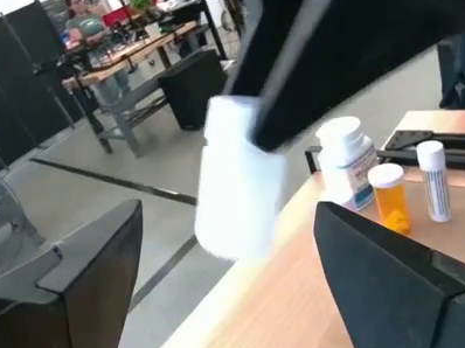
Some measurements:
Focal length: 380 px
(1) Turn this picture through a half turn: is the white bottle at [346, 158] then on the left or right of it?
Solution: left
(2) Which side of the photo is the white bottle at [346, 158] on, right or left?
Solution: right
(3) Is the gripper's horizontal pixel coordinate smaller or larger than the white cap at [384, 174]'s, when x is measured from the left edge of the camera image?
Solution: smaller
